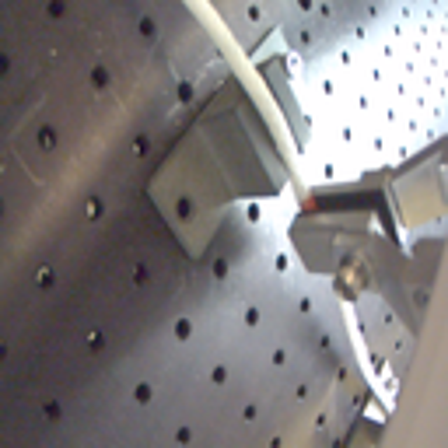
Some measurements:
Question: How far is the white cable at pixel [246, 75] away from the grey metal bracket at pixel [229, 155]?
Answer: 2.9 centimetres or so.

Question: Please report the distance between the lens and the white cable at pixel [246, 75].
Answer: That's 11.5 centimetres.

